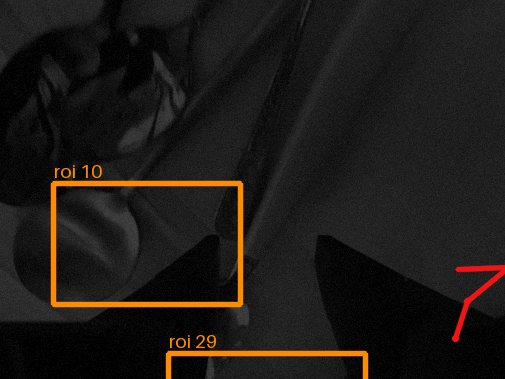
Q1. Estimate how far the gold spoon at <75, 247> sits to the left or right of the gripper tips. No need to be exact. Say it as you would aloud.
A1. nine centimetres to the left

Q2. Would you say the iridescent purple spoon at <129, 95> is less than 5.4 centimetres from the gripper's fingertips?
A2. no

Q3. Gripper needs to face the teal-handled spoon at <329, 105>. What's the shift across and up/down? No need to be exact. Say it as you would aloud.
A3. two centimetres to the right, four centimetres up

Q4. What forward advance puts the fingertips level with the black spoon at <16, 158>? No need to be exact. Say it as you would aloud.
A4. three centimetres

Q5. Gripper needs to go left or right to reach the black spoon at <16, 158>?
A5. left

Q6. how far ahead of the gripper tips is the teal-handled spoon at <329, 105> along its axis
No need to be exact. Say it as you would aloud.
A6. two centimetres

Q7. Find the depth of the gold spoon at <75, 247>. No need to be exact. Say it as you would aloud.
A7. sixteen centimetres

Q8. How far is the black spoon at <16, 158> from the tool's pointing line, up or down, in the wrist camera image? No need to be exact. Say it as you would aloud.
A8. two centimetres up

